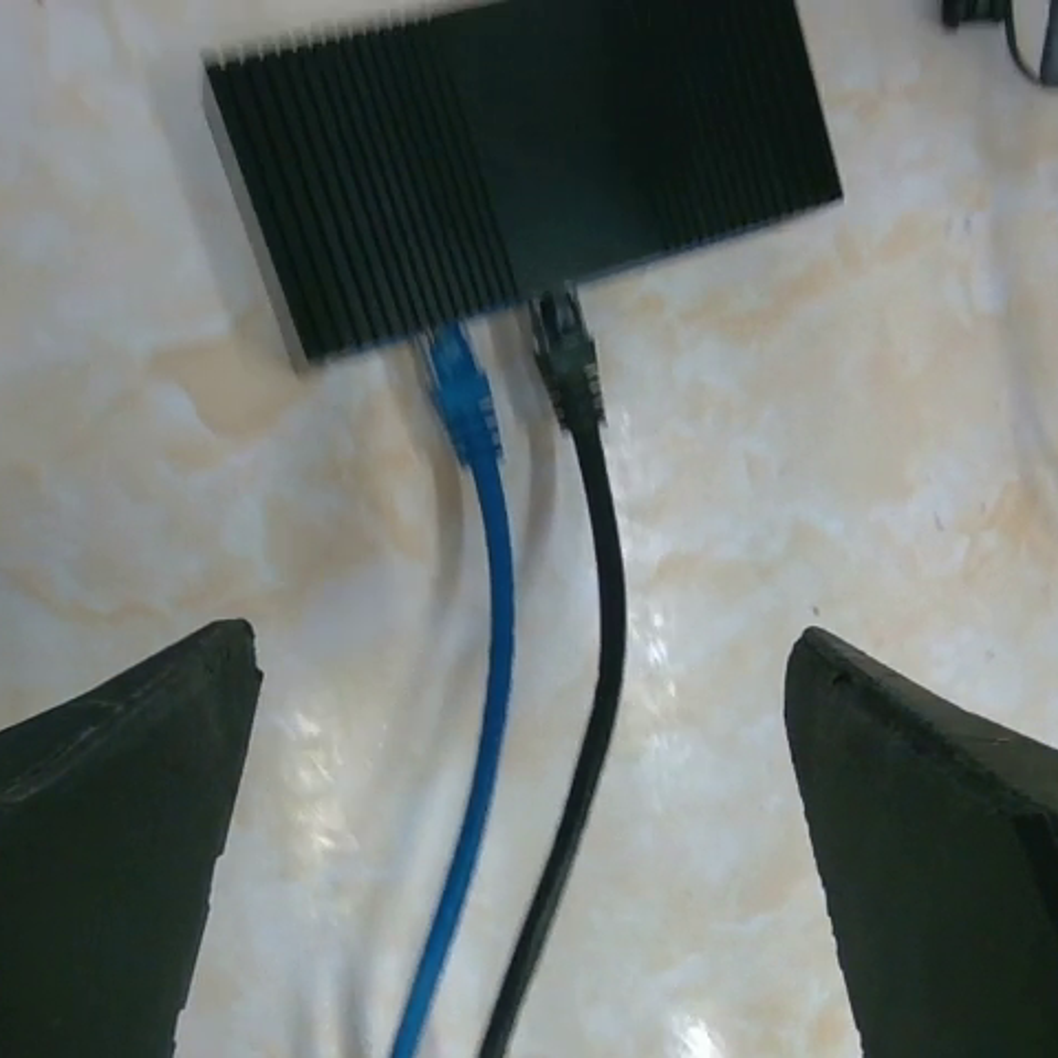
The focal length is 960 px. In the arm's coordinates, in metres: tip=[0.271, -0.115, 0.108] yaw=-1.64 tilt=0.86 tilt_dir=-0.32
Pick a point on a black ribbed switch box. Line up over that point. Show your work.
Black ribbed switch box: at (486, 153)
Going straight down, the gripper lands at: (407, 590)
Gap right in the image ≈ 0.012 m
Gap up in the image ≈ 0.099 m
Image right, in the arm's axes = (cos(yaw), sin(yaw)) = (cos(-1.64), sin(-1.64)) = (-0.069, -0.998)
Image up, in the arm's axes = (-sin(yaw), cos(yaw)) = (0.998, -0.069)
Move = gap right × image right + gap up × image up = 0.012 × (-0.069, -0.998) + 0.099 × (0.998, -0.069) = (0.098, -0.019) m
Target = tip + move = (0.271, -0.115) + (0.098, -0.019) = (0.369, -0.134) m
Distance to move = √(0.098² + (-0.019)²) = 0.100 m
Lined up to begin with (within 0.02 m)? 0.100 ≥ 0.02, so no
